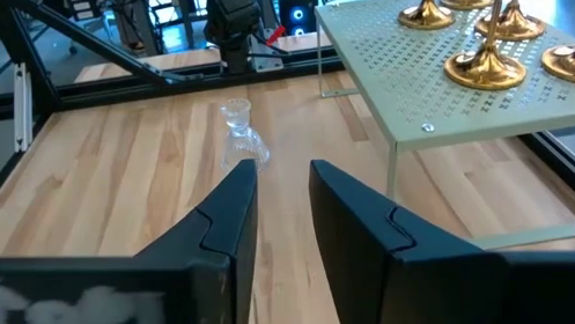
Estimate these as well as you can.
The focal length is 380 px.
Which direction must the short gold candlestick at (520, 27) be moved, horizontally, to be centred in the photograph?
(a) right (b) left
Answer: (b) left
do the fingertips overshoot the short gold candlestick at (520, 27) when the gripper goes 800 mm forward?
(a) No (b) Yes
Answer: (b) Yes
